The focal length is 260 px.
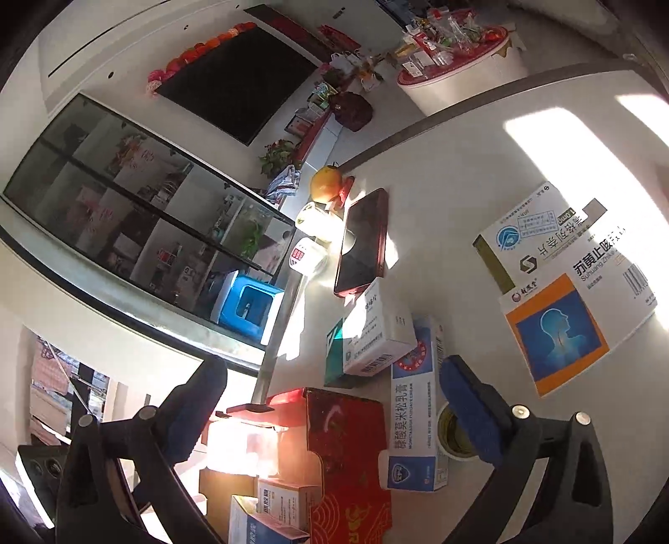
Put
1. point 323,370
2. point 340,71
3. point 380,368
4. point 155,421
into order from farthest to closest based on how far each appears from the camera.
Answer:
1. point 340,71
2. point 323,370
3. point 380,368
4. point 155,421

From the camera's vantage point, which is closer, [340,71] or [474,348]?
[474,348]

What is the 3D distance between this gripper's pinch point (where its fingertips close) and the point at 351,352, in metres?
0.074

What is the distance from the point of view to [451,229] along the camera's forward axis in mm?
232

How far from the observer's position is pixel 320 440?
5.57 inches

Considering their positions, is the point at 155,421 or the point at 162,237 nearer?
the point at 155,421

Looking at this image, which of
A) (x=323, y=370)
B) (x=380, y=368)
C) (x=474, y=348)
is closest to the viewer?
(x=474, y=348)

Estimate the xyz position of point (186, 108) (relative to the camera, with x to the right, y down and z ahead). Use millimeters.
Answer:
(-1223, -1431, 1499)

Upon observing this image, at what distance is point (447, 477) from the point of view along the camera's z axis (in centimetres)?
13.1

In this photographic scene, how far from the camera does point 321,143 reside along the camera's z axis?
2193mm

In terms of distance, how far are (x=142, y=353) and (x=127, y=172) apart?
115.6 centimetres

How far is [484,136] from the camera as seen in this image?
0.790 feet

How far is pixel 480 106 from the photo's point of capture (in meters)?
0.265

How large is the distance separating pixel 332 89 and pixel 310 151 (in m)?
1.149

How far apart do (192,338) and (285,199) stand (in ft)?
4.142

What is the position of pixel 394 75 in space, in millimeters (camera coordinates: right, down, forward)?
(726, -2469, 2280)

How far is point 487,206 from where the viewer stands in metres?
0.208

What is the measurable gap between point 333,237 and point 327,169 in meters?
0.149

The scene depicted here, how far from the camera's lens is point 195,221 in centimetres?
151.4

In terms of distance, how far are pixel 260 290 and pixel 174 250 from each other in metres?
0.653

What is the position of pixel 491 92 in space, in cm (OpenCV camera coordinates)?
(24.0, -28.9, 25.6)

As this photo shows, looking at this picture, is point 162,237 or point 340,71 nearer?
point 162,237

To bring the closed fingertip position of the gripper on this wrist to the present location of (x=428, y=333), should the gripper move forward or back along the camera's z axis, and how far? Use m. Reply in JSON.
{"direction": "forward", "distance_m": 0.051}

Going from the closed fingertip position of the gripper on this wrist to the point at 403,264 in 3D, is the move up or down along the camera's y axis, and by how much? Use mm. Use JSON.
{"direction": "up", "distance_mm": 55}

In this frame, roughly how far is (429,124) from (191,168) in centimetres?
168.2

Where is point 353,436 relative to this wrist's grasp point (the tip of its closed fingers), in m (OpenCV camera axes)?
(0.013, 0.074, 0.032)

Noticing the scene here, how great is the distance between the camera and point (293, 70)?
89.77 inches
